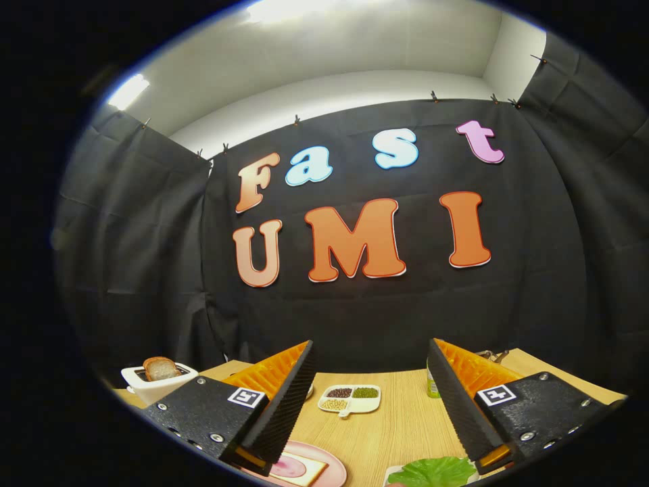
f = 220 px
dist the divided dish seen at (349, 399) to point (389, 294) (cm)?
Roughly 43 centimeters
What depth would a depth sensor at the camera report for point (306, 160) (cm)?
Roughly 109 centimeters
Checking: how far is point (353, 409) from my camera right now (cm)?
Roughly 37 centimeters
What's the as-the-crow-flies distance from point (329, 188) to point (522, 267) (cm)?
Roughly 88 centimeters
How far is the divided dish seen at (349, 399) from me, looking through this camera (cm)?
Roughly 42 centimeters
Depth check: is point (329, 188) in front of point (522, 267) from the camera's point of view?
No
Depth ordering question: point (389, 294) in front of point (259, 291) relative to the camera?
Yes
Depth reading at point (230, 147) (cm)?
Roughly 148 centimeters
